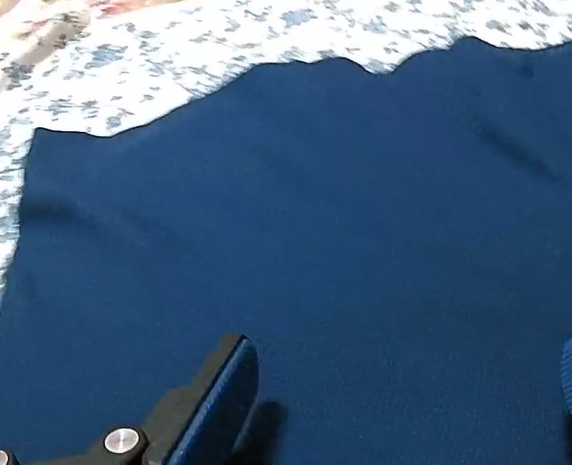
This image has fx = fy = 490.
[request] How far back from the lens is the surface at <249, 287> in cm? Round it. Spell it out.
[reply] Eighteen centimetres
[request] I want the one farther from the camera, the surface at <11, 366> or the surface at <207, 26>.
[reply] The surface at <207, 26>
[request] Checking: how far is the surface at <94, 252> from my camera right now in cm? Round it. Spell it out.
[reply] Twenty centimetres
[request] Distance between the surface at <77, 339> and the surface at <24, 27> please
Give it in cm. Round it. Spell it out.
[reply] Seventy-two centimetres
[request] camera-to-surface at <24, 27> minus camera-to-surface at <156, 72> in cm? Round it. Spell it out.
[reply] Twenty-three centimetres
